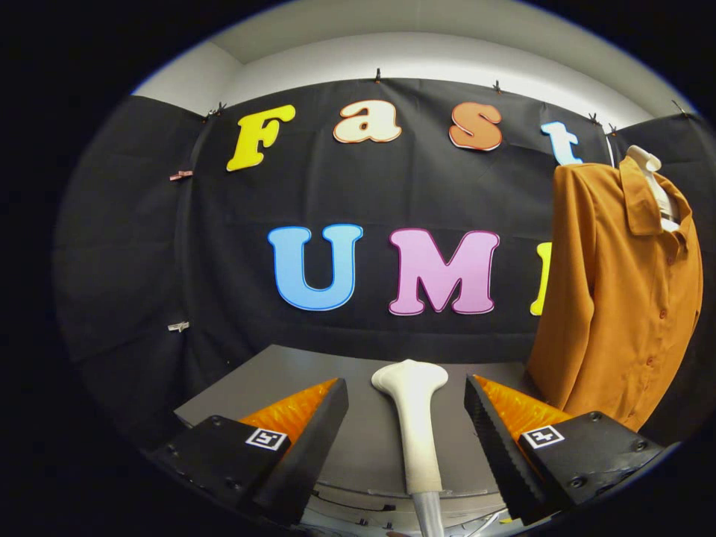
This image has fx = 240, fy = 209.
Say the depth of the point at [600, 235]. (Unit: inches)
7.2 inches
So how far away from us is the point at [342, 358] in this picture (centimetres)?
43.1 centimetres
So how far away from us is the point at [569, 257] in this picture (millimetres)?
216 millimetres
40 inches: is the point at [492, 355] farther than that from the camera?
nope
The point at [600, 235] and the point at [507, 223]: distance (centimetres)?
55.8 centimetres
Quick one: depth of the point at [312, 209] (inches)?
31.2 inches
